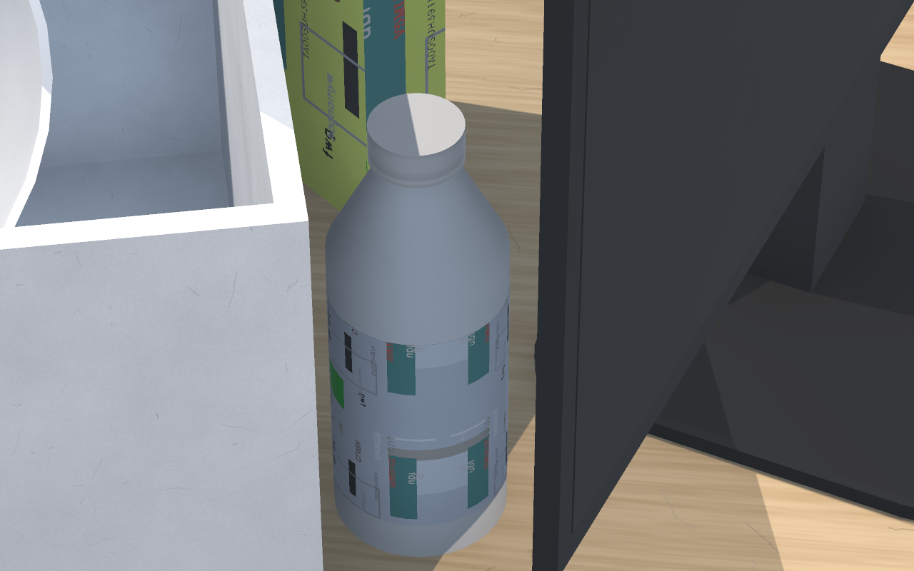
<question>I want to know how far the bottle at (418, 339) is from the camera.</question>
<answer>101.8 centimetres.</answer>
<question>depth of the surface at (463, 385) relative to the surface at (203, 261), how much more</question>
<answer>15.7 centimetres.</answer>
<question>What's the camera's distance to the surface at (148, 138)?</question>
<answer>122.5 centimetres.</answer>
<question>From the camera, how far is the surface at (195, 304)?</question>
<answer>89.0 centimetres.</answer>
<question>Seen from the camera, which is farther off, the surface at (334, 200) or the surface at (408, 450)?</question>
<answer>The surface at (334, 200).</answer>
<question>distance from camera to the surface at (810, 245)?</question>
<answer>115.1 centimetres.</answer>
